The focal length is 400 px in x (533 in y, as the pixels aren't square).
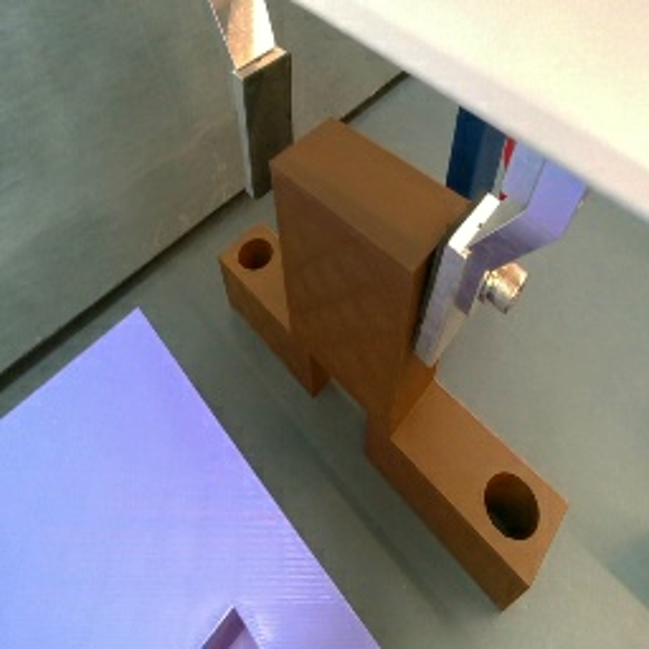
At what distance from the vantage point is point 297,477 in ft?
0.61

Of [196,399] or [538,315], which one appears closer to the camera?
[196,399]

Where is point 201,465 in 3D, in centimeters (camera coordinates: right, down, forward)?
(-3.9, 3.5, 13.2)

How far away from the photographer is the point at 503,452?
155 millimetres

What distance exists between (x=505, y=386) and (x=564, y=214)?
0.13 metres

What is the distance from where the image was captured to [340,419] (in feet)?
0.65

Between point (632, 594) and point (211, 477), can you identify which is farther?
point (632, 594)

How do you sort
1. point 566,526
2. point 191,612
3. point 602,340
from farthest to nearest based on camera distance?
1. point 602,340
2. point 566,526
3. point 191,612

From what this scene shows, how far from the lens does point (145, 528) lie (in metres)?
0.12

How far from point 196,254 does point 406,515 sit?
0.18 m

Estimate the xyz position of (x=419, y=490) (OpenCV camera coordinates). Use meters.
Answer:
(0.041, 0.049, 0.160)

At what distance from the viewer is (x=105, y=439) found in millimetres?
138

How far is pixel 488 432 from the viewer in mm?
159

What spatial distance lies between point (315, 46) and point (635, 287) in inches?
9.94

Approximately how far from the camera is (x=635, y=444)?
0.18 meters

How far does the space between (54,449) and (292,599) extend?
0.304ft

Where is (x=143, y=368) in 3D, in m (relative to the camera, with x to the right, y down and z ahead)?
(-0.067, 0.012, 0.152)

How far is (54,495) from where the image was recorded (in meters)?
0.13

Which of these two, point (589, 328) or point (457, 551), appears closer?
point (457, 551)

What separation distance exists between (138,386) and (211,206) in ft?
0.48

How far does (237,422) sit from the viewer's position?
20.1 centimetres

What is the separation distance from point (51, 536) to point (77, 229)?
15.2 cm

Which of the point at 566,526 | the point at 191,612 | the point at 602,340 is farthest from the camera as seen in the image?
the point at 602,340
